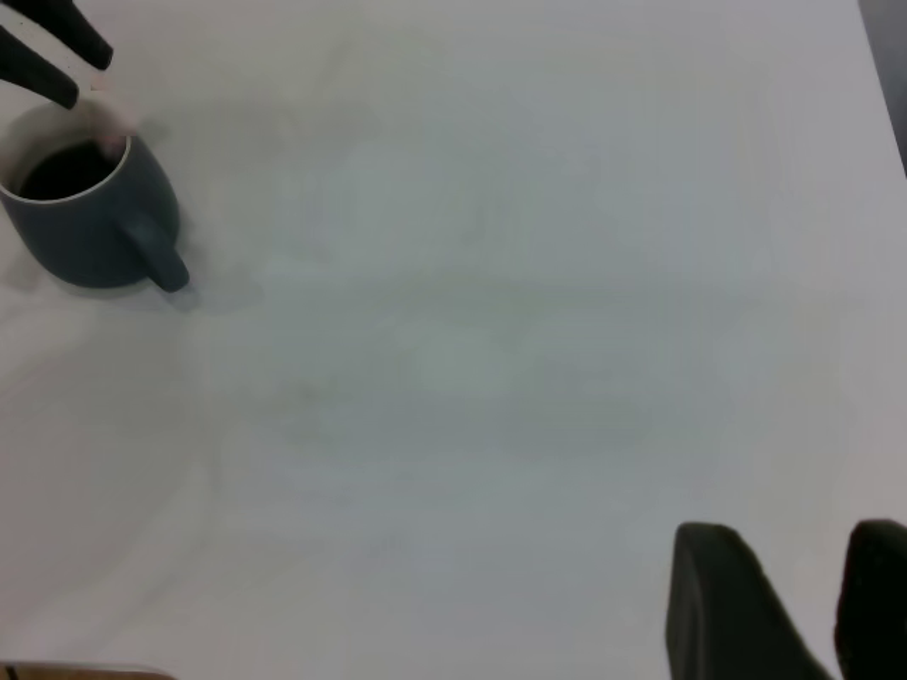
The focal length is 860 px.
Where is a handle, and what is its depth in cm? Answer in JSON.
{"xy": [167, 272], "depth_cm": 53.3}
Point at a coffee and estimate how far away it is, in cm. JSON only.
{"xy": [80, 166], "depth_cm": 53.2}
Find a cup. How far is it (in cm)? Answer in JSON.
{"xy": [92, 208], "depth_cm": 49.2}
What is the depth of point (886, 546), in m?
0.116
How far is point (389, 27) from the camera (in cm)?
67.8
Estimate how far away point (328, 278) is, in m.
0.562
